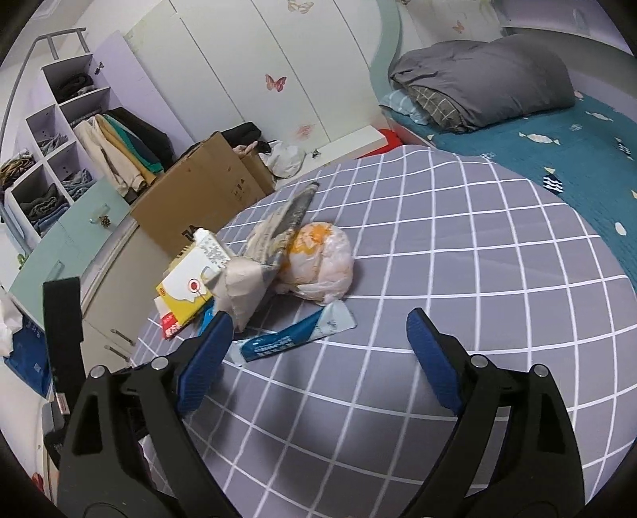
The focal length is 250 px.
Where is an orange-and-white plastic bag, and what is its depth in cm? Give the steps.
Pixel: (317, 270)
Endpoints: (309, 299), (329, 223)
Size in pixels = sqrt((329 - 309)^2 + (299 - 223)^2) = 79 px
Real size: about 5.6 cm
Depth = focal length * real size / size in pixels = 250 * 5.6 / 79 = 17.7 cm
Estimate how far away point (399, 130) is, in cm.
119.2
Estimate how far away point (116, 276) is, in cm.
69.7
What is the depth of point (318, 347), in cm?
16.1
